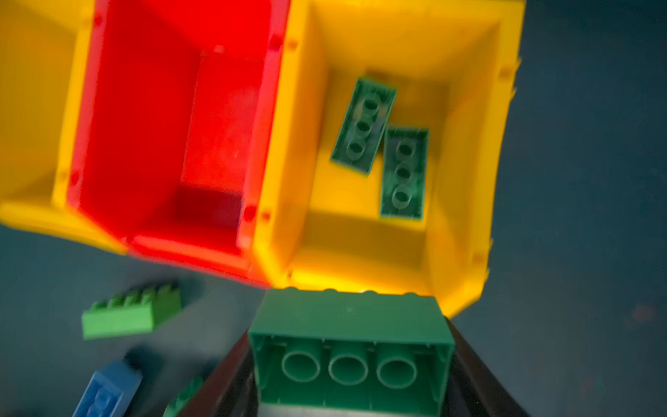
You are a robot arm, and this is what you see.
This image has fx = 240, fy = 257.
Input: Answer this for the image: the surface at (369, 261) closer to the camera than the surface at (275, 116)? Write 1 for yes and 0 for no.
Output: 0
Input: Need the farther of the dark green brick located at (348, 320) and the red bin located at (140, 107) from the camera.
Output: the red bin
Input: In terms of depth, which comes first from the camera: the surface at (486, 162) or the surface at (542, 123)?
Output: the surface at (486, 162)
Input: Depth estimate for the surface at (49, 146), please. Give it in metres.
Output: approximately 0.219 m
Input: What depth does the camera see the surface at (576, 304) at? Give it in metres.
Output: approximately 0.191 m
